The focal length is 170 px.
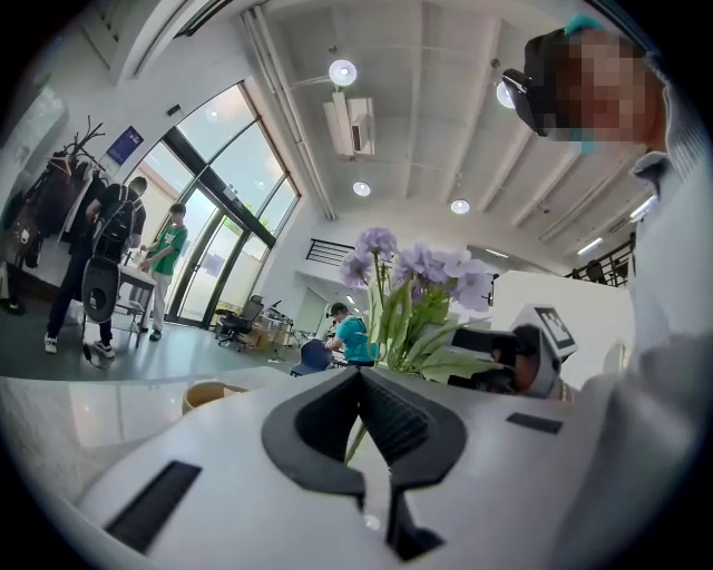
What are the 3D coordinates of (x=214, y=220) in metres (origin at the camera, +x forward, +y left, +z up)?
(2.583, 2.720, 1.213)

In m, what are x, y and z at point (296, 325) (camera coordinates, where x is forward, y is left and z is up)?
(6.321, 2.297, -1.660)

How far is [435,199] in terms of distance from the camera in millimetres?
5513

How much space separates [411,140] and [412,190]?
1997mm

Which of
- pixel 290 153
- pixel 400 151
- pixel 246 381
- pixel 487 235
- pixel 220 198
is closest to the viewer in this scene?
pixel 246 381

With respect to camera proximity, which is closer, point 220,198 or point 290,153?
point 220,198

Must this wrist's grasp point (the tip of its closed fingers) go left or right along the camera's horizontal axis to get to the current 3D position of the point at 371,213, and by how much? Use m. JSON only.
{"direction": "right", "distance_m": 0.593}

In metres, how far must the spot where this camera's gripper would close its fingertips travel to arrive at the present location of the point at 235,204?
4.032

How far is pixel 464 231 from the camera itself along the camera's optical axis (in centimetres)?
533.3

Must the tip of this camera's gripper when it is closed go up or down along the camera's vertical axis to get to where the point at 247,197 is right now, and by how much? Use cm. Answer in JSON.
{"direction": "up", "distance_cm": 201.0}

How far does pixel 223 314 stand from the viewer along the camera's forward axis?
118.52 inches

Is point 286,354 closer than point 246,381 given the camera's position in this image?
No

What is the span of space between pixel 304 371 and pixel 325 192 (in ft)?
16.506

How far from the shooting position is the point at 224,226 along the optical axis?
2842 millimetres

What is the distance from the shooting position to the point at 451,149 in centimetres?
365.8

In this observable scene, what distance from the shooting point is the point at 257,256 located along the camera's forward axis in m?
4.035

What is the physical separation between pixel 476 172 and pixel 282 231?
6287mm

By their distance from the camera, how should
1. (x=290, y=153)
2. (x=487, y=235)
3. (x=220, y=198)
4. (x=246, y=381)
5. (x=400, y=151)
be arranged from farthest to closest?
(x=487, y=235) → (x=400, y=151) → (x=290, y=153) → (x=220, y=198) → (x=246, y=381)

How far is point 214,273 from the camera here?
2.892 m

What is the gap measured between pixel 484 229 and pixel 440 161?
3002 mm

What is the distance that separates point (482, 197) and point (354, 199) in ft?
15.703

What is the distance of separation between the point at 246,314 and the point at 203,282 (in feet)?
3.633

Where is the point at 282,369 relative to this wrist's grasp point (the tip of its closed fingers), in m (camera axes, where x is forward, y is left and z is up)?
(2.713, 1.377, -1.558)

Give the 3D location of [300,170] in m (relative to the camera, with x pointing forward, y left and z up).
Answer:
(4.056, 1.532, 3.148)

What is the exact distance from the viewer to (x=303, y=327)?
681.3 cm

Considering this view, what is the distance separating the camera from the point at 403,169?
4623 mm

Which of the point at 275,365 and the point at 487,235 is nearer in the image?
the point at 275,365
